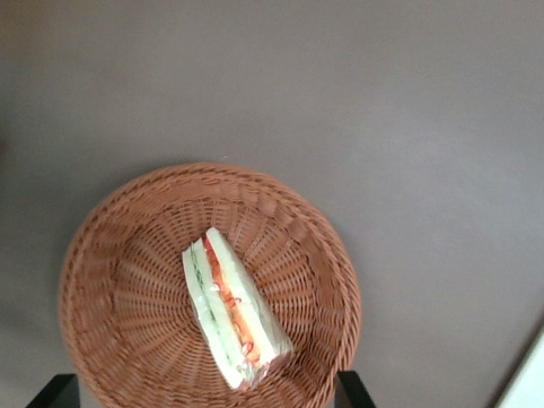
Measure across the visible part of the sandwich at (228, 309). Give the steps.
Physical size ≈ 5.9 cm
Endpoints: (200, 327), (257, 291)
Size in pixels = √((257 - 200)² + (327 - 291)²) = 67 px
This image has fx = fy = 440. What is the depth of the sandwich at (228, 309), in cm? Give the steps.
Distance from the camera = focal length · physical size / size in pixels = 440 · 5.9 / 67 = 38.7 cm
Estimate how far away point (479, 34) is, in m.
0.423
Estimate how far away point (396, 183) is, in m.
0.449
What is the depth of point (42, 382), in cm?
50.2
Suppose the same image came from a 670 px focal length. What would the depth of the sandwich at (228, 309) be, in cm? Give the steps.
Distance from the camera = focal length · physical size / size in pixels = 670 · 5.9 / 67 = 59.0 cm
